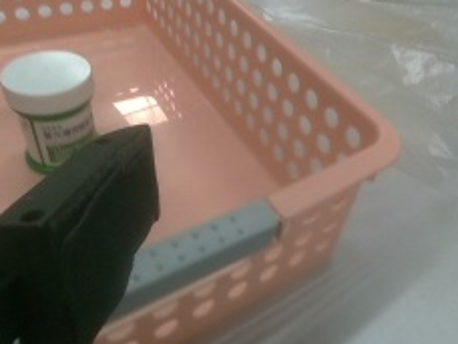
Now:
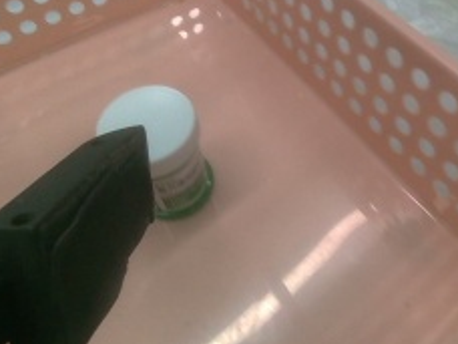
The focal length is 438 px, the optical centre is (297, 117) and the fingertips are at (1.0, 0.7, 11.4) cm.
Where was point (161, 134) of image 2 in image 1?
[47, 79]
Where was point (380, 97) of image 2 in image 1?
[263, 102]
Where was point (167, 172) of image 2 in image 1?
[51, 113]
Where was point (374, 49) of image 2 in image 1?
[264, 62]
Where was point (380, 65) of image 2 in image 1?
[267, 75]
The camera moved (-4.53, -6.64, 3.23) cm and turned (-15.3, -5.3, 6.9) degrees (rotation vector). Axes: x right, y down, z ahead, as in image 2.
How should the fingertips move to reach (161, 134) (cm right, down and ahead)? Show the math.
Match in image 1: (47, 79)
Lens distortion: small
With the camera's turn undone = (47, 79) rotated by (15.3, 5.3, -6.9) degrees = (78, -10)
Shift in y = -10 - 134 = -144 px
Pixels from centre = -10 - 117 = -127 px
Depth = (focal length × move down - pixels from centre × move ahead) / shift = (438 × (-6.64) - (-127) × 3.23) / (-144) = (-2908.32 - (-410.21)) / (-144) = -2498.11 / (-144) = 17.3 cm
Right of the camera = (x - centre x) × depth / focal length = (161 - 297) × 17.3 / 438 = -5.4 cm
Down from the camera = (y - centre y) × depth / focal length = (134 - 117) × 17.3 / 438 = 0.7 cm
Offset = (right, down, depth) - fingertips = (-5.4, 0.7, 17.3) - (1.0, 0.7, 11.4) = (-6.4, 0.0, 5.9) cm
Between the fingers? no
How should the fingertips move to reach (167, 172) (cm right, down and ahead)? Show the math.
Match in image 1: (51, 113)
Lens distortion: small
With the camera's turn undone = (51, 113) rotated by (15.3, 5.3, -6.9) degrees = (90, 23)
Shift in y = 23 - 172 = -149 px
Pixels from centre = 23 - 117 = -94 px
Depth = (focal length × move down - pixels from centre × move ahead) / shift = (438 × (-6.64) - (-94) × 3.23) / (-149) = (-2908.32 - (-303.62)) / (-149) = -2604.7 / (-149) = 17.5 cm
Right of the camera = (x - centre x) × depth / focal length = (167 - 297) × 17.5 / 438 = -5.2 cm
Down from the camera = (y - centre y) × depth / focal length = (172 - 117) × 17.5 / 438 = 2.2 cm
Offset = (right, down, depth) - fingertips = (-5.2, 2.2, 17.5) - (1.0, 0.7, 11.4) = (-6.2, 1.5, 6.1) cm
Between the fingers? no
